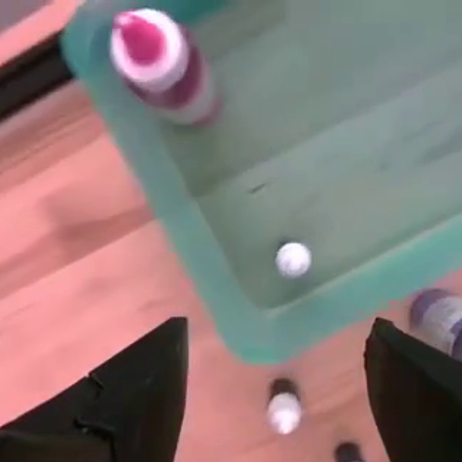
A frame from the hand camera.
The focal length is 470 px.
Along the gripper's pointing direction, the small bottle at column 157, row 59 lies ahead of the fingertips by 0.093 m.
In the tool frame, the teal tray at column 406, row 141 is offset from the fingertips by 0.083 m right, 0.030 m up and 0.176 m forward.
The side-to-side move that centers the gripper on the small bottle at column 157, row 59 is 0.042 m left.
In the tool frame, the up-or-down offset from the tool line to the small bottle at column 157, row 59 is 0.067 m up.
